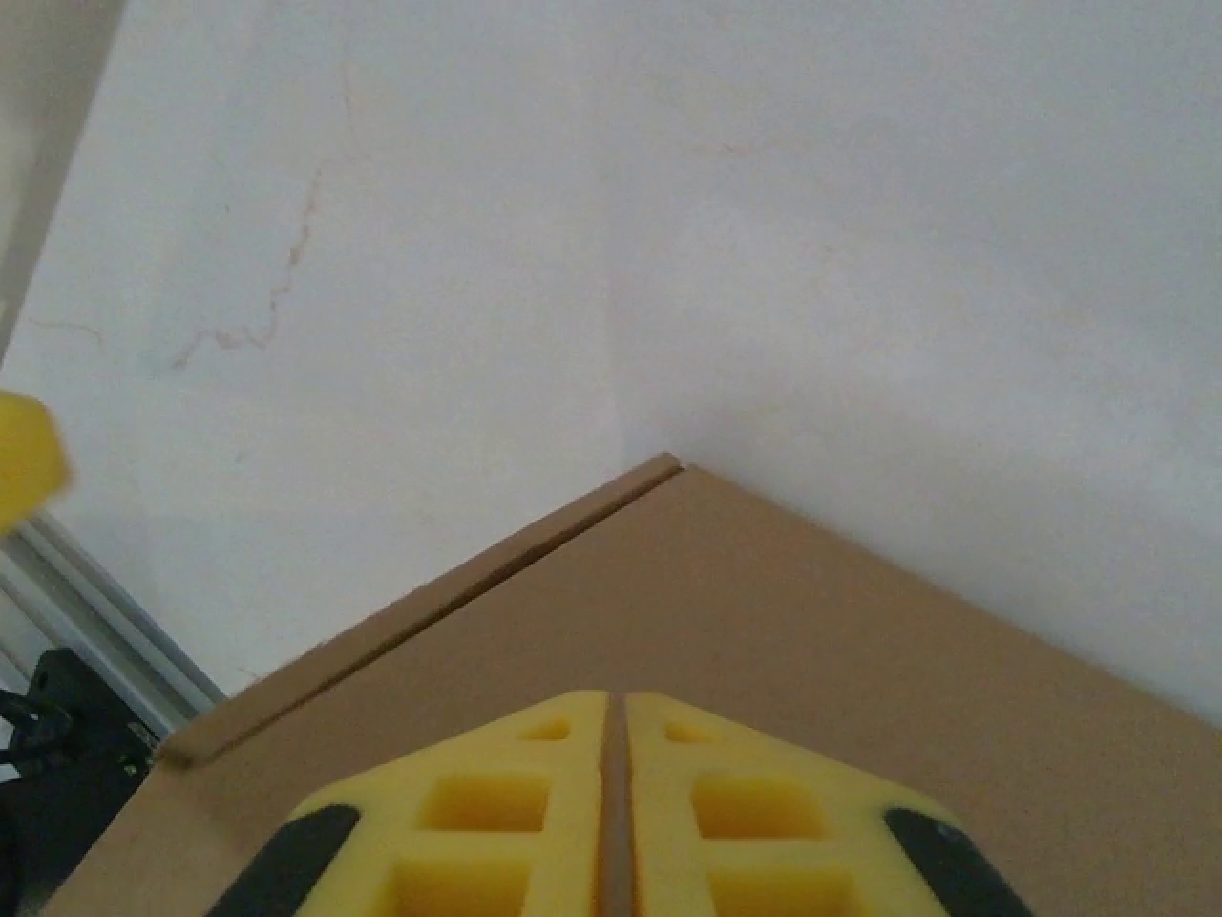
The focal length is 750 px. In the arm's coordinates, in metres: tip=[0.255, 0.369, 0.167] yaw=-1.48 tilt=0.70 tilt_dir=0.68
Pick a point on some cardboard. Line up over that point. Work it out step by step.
Cardboard: pixel (673, 583)
Spot straight below the gripper: (754, 651)
Offset right in the picture ≈ -0.022 m
Offset up in the picture ≈ 0.012 m
Picture right, in the arm's axes = (cos(yaw), sin(yaw)) = (cos(-1.48), sin(-1.48)) = (0.091, -0.996)
Picture up, in the arm's axes = (-sin(yaw), cos(yaw)) = (0.996, 0.091)
Move = offset right × picture right + offset up × picture up = -0.022 × (0.091, -0.996) + 0.012 × (0.996, 0.091) = (0.010, 0.023) m
New position = tip + move = (0.255, 0.369) + (0.010, 0.023) = (0.265, 0.392) m
Length of the move = √(0.010² + 0.023²) = 0.025 m
Lined up to begin with (within 0.02 m)? 0.025 ≥ 0.02, so no
